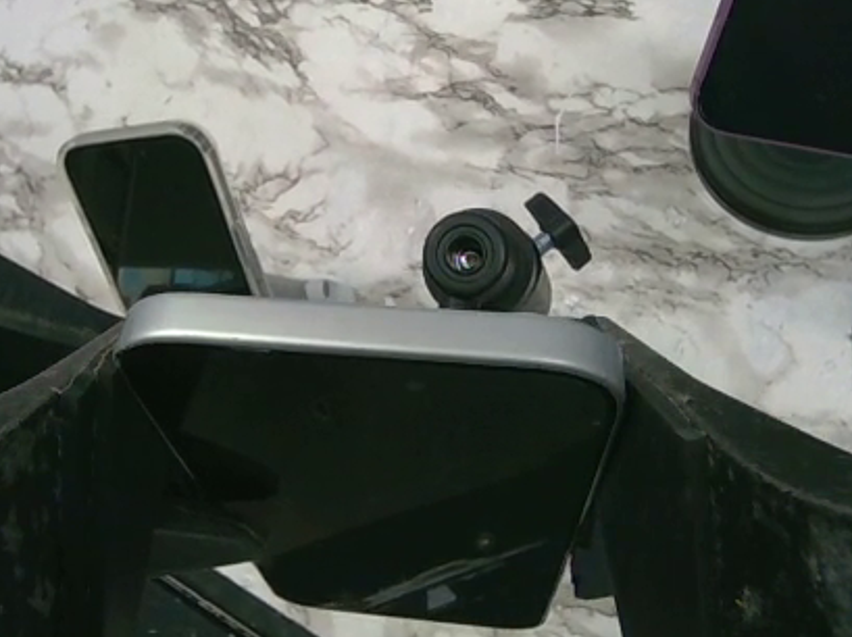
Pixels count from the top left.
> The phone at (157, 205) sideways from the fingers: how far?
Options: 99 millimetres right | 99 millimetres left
99 millimetres left
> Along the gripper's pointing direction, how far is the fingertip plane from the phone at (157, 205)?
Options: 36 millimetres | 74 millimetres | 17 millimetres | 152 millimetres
152 millimetres
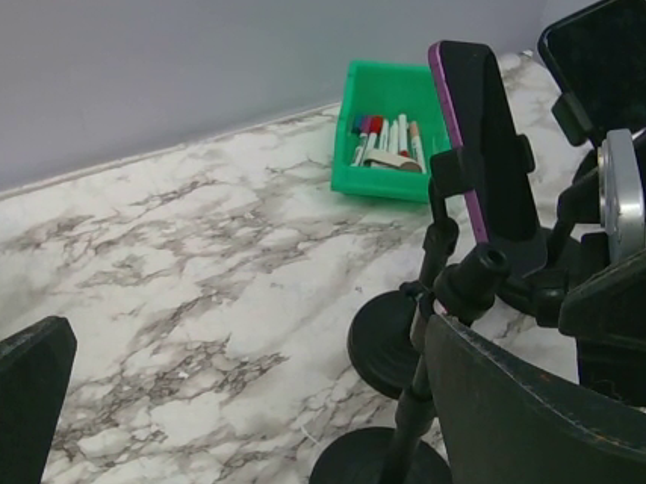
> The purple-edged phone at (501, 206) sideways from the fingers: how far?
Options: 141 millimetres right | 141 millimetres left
141 millimetres right
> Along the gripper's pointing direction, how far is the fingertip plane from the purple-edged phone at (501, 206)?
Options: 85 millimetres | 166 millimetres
166 millimetres
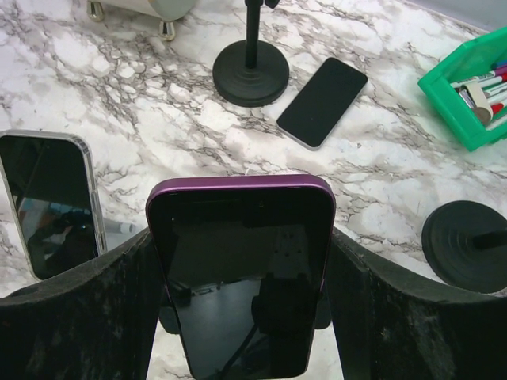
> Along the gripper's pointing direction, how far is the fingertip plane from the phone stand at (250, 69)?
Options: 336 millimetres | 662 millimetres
336 millimetres
